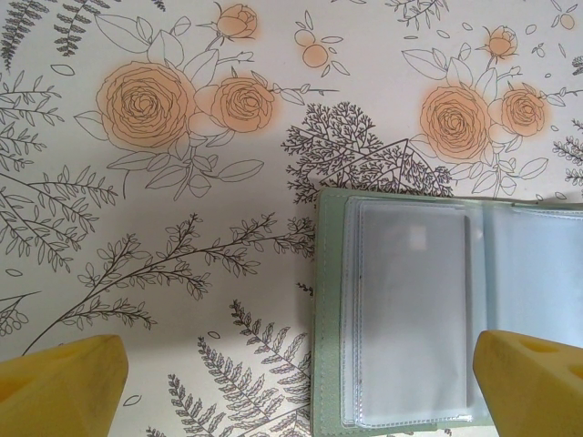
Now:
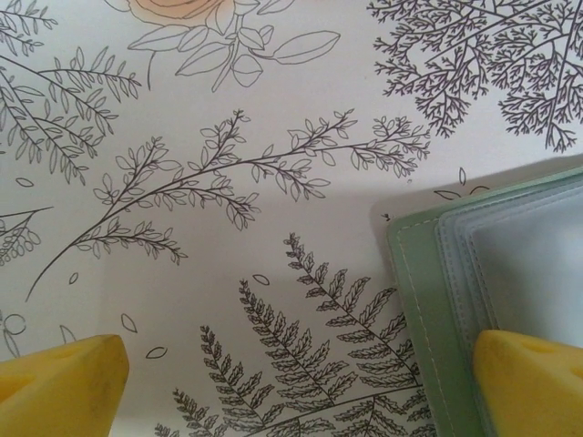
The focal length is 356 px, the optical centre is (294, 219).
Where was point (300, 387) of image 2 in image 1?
[244, 411]
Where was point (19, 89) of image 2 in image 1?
[10, 197]
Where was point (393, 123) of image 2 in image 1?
[300, 221]
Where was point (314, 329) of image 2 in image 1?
[253, 367]
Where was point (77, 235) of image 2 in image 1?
[63, 312]
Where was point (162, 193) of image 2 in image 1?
[136, 276]
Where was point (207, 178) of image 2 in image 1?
[171, 264]
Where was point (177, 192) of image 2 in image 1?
[148, 275]
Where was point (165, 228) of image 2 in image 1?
[138, 303]
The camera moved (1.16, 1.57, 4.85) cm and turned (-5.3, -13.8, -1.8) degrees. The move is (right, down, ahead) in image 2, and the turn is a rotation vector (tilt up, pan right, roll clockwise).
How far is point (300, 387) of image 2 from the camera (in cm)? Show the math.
In image 1: (244, 411)
Lens distortion: small
With the camera's turn undone = (244, 411) rotated by (5.3, 13.8, 1.8) degrees = (325, 369)
Disparity in x = 325 - 300 = 25 px
Pixels from centre = 325 - 294 = 31 px
Depth = (focal length × move right - pixels from centre × move ahead) / disparity = (356 × 1.16 - 31 × 4.85) / 25 = (412.96 - 150.35) / 25 = 262.61 / 25 = 10.5 cm
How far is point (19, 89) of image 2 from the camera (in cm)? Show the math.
In image 1: (10, 197)
Lens distortion: small
With the camera's turn undone = (10, 197) rotated by (5.3, 13.8, 1.8) degrees = (129, 162)
Disparity in x = 129 - 19 = 110 px
Pixels from centre = 129 - 294 = -165 px
Depth = (focal length × move right - pixels from centre × move ahead) / disparity = (356 × 1.16 - (-165) × 4.85) / 110 = (412.96 - (-800.25)) / 110 = 1213.21 / 110 = 11.0 cm
